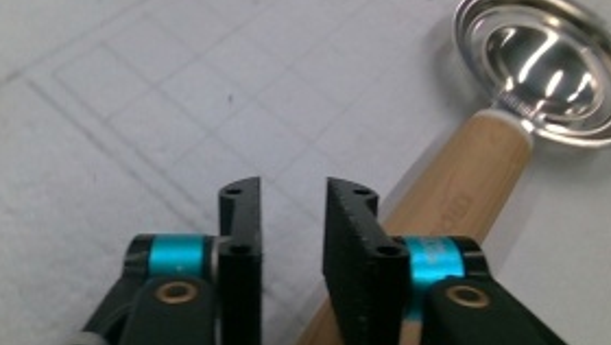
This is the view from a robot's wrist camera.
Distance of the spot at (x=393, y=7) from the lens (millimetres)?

The spot at (x=393, y=7) sits about 197 mm away.

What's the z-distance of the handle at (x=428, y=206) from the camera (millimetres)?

Close to 121 mm.

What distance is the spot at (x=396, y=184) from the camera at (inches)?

It's 5.9 in away.

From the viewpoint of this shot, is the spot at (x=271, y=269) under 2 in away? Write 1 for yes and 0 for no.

0

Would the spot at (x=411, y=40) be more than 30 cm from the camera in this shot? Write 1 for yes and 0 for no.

0

